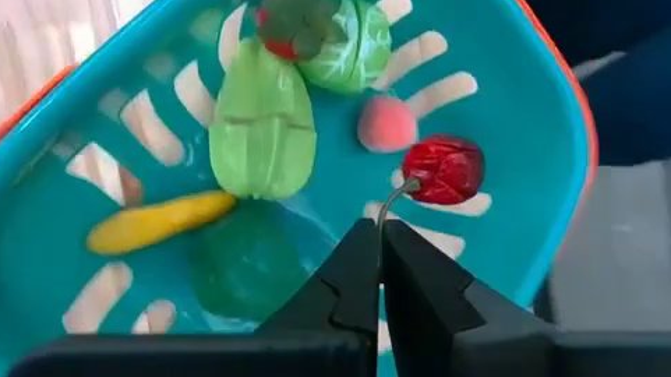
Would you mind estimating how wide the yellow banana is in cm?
1.6 centimeters
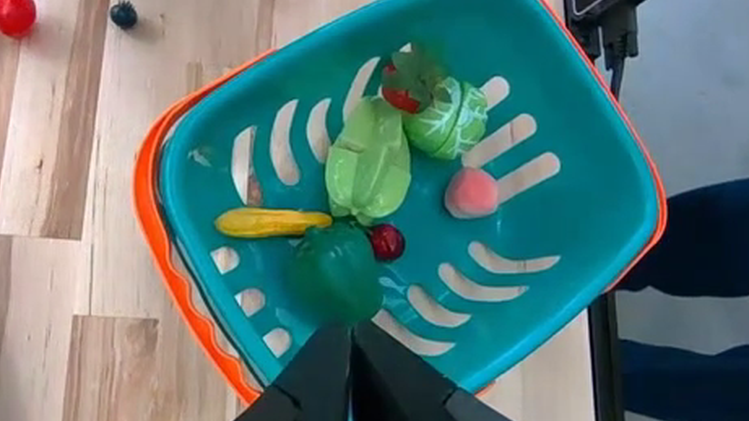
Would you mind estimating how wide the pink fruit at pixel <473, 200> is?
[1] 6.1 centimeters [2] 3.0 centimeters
2
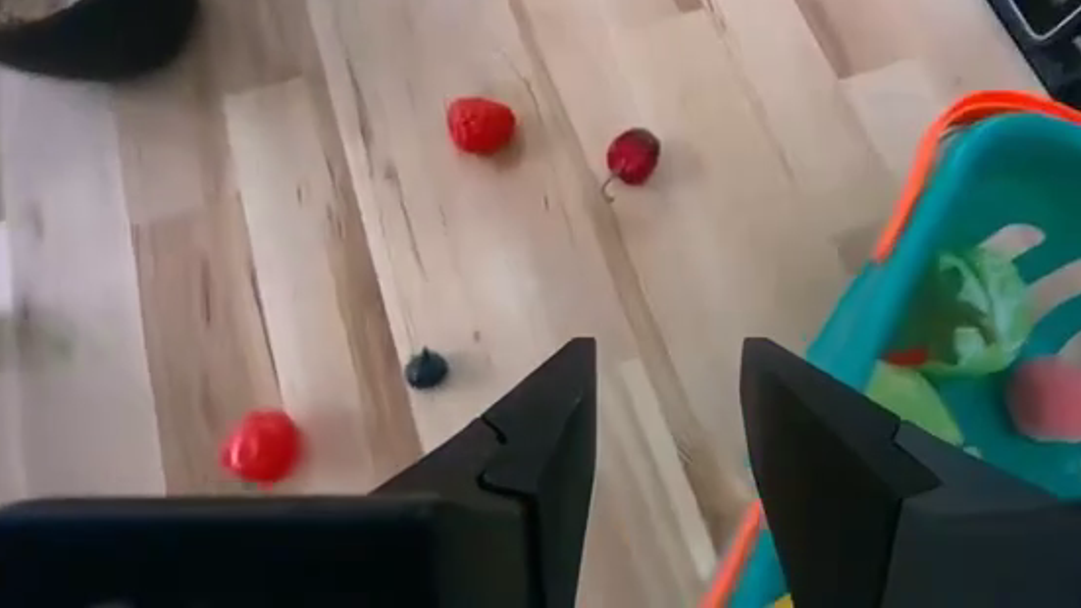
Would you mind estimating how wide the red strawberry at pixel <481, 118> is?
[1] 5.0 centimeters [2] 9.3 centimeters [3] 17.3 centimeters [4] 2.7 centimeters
4
